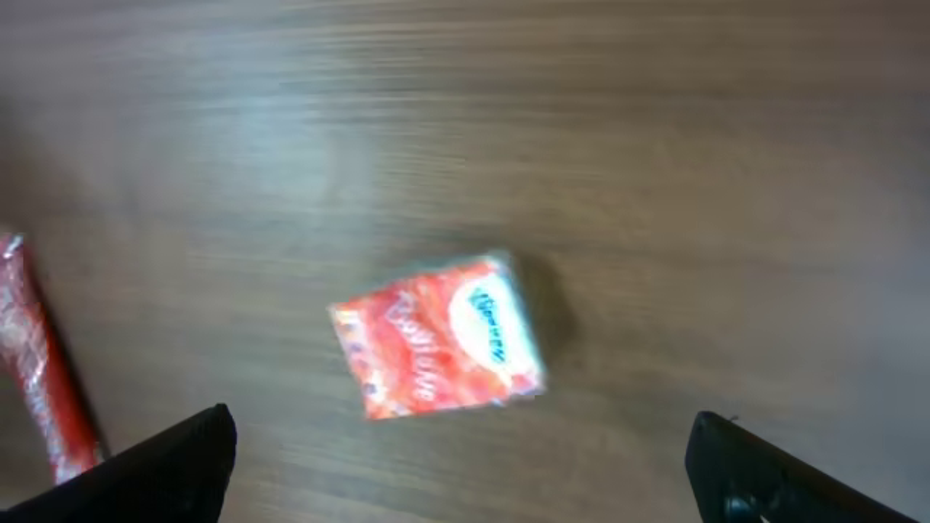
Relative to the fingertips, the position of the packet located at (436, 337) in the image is higher.
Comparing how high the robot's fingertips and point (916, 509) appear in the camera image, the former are higher.
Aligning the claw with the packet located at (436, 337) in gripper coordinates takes 0.9 cm left and 2.8 cm down.
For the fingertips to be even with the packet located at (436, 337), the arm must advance 7.6 cm.
